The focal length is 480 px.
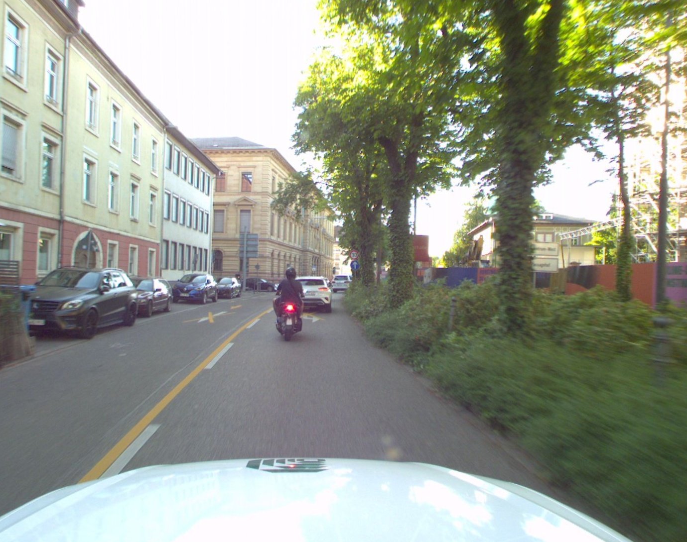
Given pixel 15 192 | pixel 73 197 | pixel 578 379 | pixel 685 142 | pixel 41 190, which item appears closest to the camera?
pixel 578 379

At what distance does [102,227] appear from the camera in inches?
851

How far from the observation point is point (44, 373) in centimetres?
703

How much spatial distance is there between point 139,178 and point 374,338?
21451 millimetres

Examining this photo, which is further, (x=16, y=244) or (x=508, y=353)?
(x=16, y=244)

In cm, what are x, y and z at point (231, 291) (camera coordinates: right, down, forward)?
(-779, 135, 3188)

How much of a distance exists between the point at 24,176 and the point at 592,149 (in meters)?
18.0

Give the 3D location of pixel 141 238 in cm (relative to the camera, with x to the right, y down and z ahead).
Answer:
(-1212, -190, 2712)

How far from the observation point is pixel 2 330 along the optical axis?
7.29m

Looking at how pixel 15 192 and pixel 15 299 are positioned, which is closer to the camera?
pixel 15 299

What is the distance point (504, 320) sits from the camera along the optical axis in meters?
6.54

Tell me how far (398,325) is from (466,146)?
394cm

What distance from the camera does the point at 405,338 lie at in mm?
8718

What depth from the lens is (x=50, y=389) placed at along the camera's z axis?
6.01 metres

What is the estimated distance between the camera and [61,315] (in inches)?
401

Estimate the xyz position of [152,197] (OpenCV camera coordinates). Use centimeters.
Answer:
(-1268, -475, 3006)

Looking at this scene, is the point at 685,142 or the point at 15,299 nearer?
the point at 15,299

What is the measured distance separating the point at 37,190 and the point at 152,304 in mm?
5998

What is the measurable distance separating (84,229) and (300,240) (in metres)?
57.8

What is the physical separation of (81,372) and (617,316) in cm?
841

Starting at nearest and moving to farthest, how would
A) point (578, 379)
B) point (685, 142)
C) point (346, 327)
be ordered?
point (578, 379) < point (346, 327) < point (685, 142)

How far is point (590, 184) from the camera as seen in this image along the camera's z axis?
13.8m

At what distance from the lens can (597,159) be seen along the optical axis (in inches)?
555
